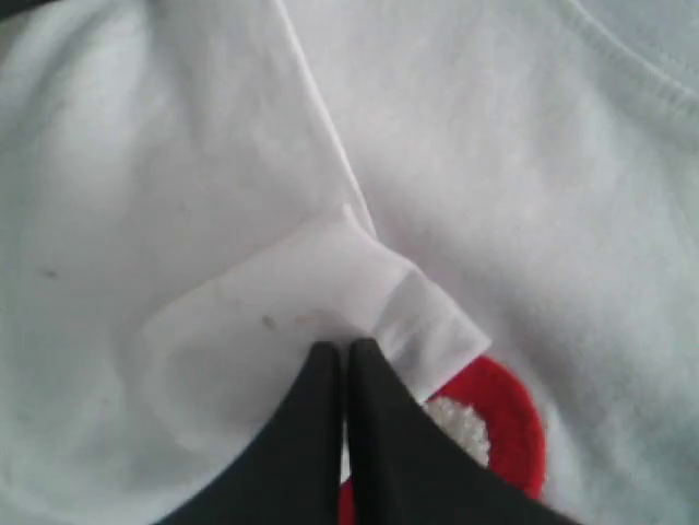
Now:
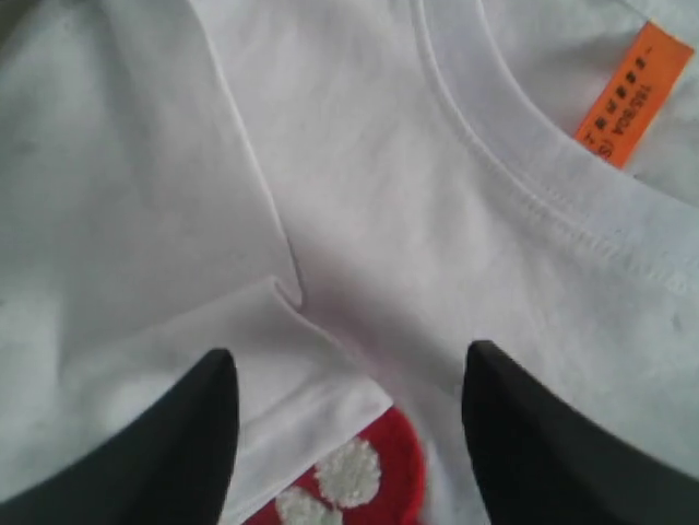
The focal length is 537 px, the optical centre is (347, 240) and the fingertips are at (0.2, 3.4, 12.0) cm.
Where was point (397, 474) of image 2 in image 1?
[509, 445]
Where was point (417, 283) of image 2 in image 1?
[520, 216]
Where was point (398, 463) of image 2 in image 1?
[510, 431]
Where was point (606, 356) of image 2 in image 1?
out of view
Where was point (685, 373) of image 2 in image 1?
out of view
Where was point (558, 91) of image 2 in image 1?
out of view
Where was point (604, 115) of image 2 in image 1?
out of view
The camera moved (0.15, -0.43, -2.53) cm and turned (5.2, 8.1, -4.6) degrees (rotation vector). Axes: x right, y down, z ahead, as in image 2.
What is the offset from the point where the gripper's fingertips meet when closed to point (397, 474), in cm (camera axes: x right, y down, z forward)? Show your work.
In image 1: (509, 445)
Lens distortion: small
Corrected for the turn = (509, 445) rotated by (-5.2, -8.1, 4.6) degrees = (415, 505)
Parallax in y = 505 - 474 = 31 px
Pixels from centre = 505 - 240 = 265 px
Depth = (focal length * move down - pixels from centre * move ahead) / parallax = (537 * (-0.43) - 265 * (-2.53)) / 31 = (-230.91 - (-670.45)) / 31 = 439.54 / 31 = 14.2 cm
Right of the camera = (x - centre x) * depth / focal length = (397 - 347) * 14.2 / 537 = 1.3 cm
Down from the camera = (y - centre y) * depth / focal length = (474 - 240) * 14.2 / 537 = 6.2 cm
Offset = (right, down, depth) - fingertips = (1.3, 6.2, 14.2) - (0.2, 3.4, 12.0) = (1.1, 2.8, 2.2) cm
Between the fingers? no
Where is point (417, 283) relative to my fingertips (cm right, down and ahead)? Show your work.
In image 1: (520, 216)
Lens distortion: small
Corrected for the turn = (520, 216) rotated by (-5.2, -8.1, 4.6) degrees = (439, 275)
Parallax in x = 439 - 417 = 22 px
Pixels from centre = 439 - 347 = 92 px
Depth = (focal length * move right - pixels from centre * move ahead) / parallax = (537 * 0.15 - 92 * (-2.53)) / 22 = (80.55 - (-232.76)) / 22 = 313.31 / 22 = 14.2 cm
Right of the camera = (x - centre x) * depth / focal length = (417 - 347) * 14.2 / 537 = 1.9 cm
Down from the camera = (y - centre y) * depth / focal length = (283 - 240) * 14.2 / 537 = 1.1 cm
Offset = (right, down, depth) - fingertips = (1.9, 1.1, 14.2) - (0.2, 3.4, 12.0) = (1.7, -2.3, 2.2) cm
Between the fingers? no
